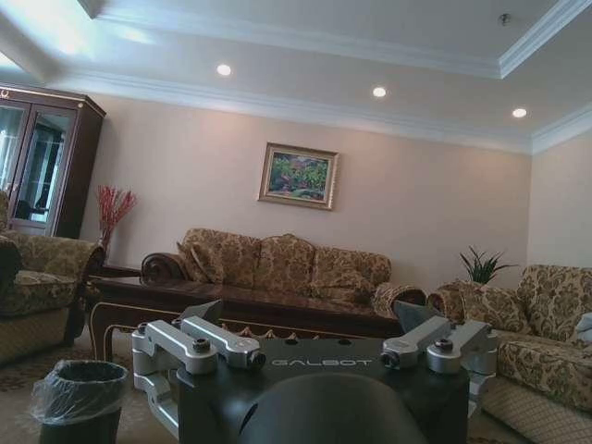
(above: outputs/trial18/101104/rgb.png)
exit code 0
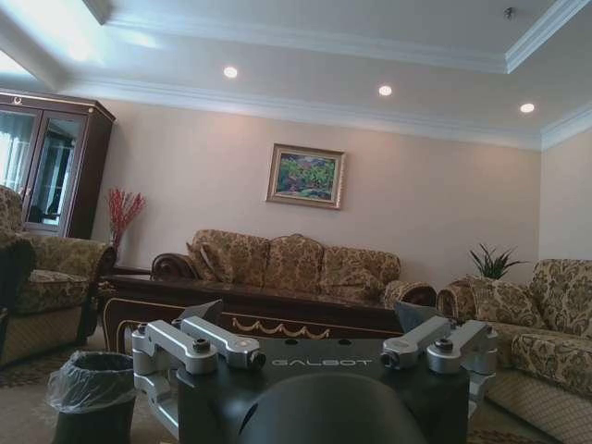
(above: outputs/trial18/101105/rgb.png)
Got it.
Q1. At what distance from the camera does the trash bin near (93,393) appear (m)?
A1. 1.08

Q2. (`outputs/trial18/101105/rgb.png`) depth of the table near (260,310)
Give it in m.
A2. 1.70

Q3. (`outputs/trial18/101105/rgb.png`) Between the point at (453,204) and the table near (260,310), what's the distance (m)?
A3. 3.03

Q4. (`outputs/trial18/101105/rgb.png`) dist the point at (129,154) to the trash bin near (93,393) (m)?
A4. 3.37

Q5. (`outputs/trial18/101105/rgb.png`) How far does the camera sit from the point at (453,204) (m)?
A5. 3.96

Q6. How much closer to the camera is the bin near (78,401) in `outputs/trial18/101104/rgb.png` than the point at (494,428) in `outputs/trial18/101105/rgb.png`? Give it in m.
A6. 0.66

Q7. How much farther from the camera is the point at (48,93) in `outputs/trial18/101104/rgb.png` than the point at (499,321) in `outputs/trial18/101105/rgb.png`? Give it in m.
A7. 1.16

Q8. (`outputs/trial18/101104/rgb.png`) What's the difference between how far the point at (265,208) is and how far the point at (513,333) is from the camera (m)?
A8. 1.64

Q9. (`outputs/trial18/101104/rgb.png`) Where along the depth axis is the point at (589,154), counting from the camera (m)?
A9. 3.34

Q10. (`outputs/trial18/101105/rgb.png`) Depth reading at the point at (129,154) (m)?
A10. 3.96

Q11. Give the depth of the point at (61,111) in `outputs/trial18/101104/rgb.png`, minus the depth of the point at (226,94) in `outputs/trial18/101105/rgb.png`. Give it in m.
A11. -0.55

